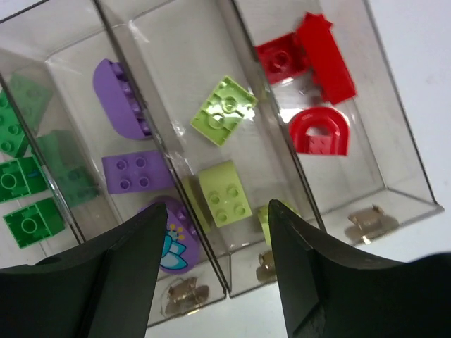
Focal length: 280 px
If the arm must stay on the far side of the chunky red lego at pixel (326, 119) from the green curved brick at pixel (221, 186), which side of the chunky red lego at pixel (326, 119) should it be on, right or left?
right

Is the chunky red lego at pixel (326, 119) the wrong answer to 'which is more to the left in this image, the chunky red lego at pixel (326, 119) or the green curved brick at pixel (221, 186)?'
yes

